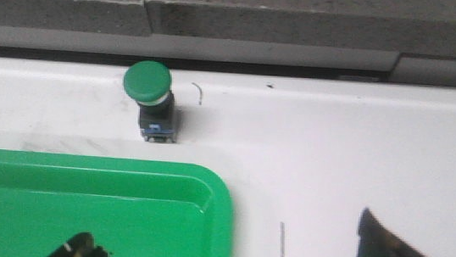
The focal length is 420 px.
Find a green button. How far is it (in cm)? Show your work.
Location: (148, 79)
Edge pixels: (124, 82), (170, 82)
Span in the image = 170 - 124 = 46 px
Physical span: about 3.5 cm
Distance = focal length * physical span / span in the image = 420 * 3.5 / 46 = 32.0 cm
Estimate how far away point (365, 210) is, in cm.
34.8
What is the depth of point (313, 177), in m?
0.363
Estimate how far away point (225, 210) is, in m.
0.319
